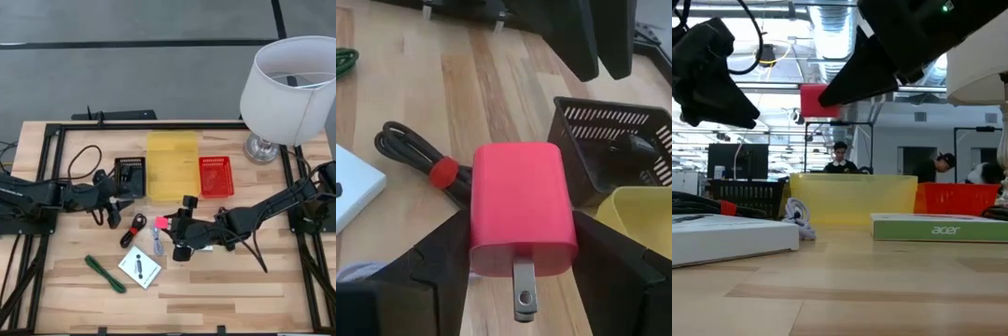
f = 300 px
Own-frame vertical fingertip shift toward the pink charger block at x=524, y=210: Up
